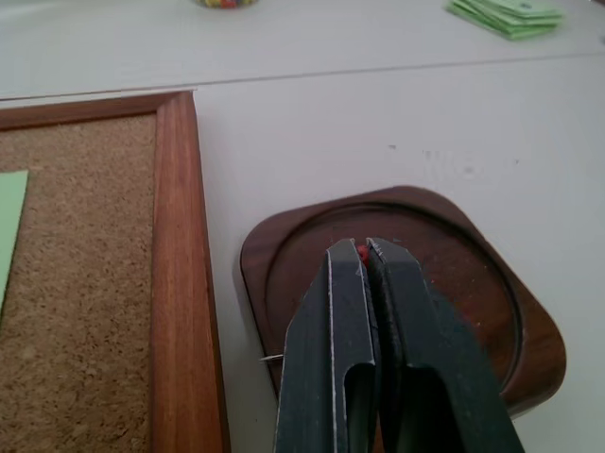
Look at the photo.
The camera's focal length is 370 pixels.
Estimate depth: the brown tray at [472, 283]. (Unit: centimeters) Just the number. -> 13.7
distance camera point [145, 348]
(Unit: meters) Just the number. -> 0.115
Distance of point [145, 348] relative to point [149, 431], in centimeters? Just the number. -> 2.5
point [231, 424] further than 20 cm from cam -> No.
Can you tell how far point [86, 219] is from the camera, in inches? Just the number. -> 5.8
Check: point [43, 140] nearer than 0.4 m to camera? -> Yes.
